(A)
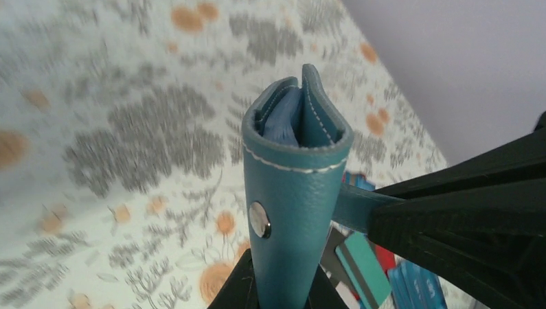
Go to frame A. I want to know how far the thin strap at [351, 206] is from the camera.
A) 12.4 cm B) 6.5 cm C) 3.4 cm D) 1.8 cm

A

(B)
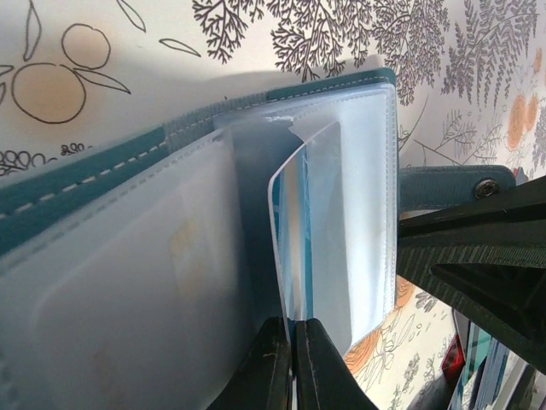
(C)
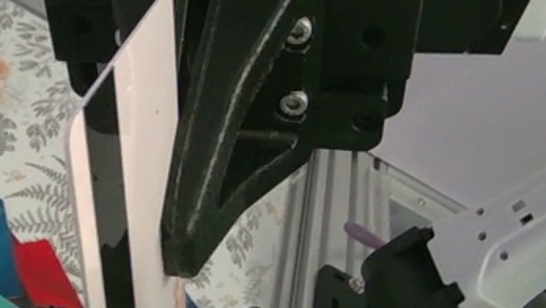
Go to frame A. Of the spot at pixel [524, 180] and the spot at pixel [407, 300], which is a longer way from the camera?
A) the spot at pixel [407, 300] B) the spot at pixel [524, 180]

A

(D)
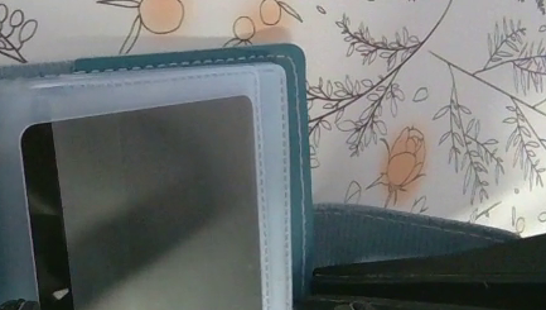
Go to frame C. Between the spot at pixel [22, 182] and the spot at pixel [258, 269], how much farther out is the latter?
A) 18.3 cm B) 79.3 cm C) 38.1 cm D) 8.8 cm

D

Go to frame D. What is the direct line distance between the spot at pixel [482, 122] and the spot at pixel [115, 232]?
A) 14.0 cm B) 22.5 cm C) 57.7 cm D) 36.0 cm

A

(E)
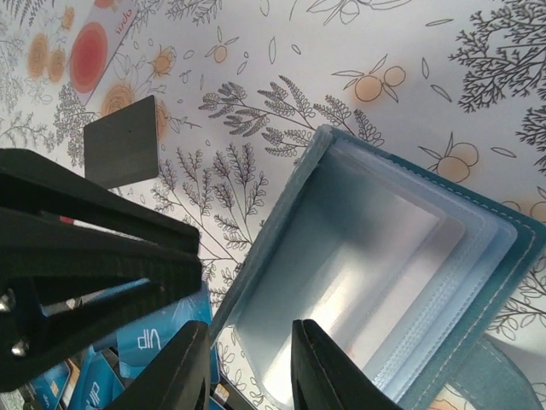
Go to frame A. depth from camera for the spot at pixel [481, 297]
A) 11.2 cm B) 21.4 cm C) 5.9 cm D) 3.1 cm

A

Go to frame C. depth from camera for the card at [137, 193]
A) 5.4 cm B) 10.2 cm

B

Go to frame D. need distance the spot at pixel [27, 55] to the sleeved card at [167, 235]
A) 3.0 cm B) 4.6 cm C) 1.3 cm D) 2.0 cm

B

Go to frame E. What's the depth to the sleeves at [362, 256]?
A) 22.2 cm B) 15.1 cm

B

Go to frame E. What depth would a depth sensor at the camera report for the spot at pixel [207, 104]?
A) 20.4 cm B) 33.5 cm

A

